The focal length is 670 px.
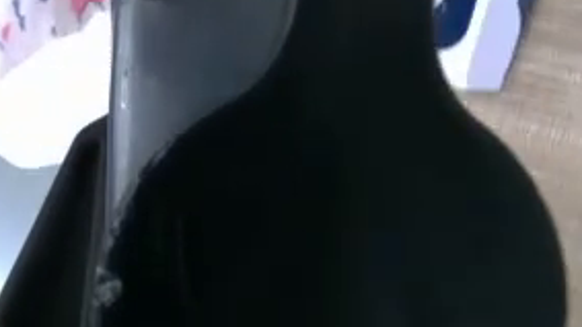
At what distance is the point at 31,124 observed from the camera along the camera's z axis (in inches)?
13.83

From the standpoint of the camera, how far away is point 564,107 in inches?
11.39

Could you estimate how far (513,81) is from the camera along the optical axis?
0.976 ft

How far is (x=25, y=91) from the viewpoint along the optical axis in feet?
1.25

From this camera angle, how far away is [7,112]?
36.6 cm

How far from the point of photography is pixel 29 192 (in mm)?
1717

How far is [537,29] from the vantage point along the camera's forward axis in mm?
291
